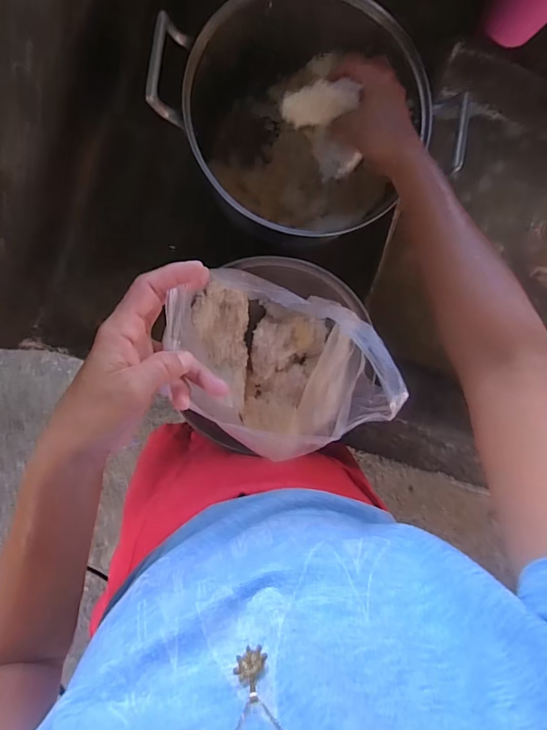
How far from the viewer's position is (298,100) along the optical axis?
17.32 inches

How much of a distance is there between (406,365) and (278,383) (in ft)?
0.630

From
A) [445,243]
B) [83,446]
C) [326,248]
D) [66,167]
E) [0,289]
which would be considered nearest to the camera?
[83,446]

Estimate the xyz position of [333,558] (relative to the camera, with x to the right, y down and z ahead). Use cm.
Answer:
(3.4, 10.9, 25.4)

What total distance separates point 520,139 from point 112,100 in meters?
0.613

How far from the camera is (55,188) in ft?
1.583

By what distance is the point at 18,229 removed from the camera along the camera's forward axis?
0.434 meters

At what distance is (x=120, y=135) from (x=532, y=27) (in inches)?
21.10

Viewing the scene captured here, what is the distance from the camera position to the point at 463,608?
22.2 centimetres

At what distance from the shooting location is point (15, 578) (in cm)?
30.8

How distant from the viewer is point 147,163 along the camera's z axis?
0.557 m

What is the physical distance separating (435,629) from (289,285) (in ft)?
1.233

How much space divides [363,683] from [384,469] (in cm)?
121.0

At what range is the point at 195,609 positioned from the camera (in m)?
0.231

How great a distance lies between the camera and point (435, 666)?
206 mm

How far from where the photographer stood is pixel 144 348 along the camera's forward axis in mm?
309

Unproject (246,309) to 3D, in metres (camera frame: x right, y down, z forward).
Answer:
(-0.030, -0.060, 0.487)

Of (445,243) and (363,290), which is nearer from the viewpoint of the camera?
(445,243)

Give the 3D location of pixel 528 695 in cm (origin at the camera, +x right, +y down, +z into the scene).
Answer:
(10.1, 13.0, 17.7)

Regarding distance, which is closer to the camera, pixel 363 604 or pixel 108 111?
pixel 363 604

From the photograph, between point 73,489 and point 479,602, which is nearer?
point 479,602

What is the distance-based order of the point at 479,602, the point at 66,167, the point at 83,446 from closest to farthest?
the point at 479,602, the point at 83,446, the point at 66,167

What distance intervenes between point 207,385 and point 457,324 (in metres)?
0.211
